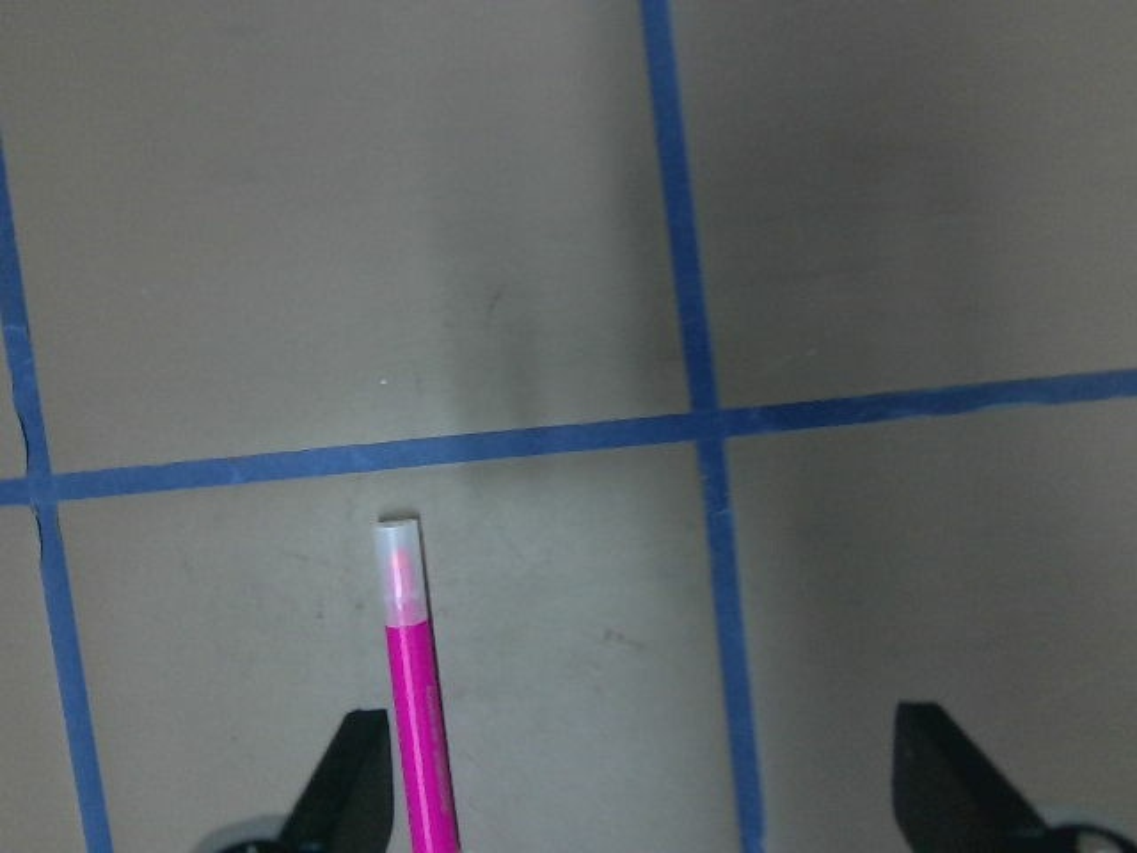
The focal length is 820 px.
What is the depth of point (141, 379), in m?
0.282
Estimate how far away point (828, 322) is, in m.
0.279
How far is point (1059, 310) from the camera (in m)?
0.278
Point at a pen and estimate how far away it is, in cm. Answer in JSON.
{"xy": [420, 727], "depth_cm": 28.5}
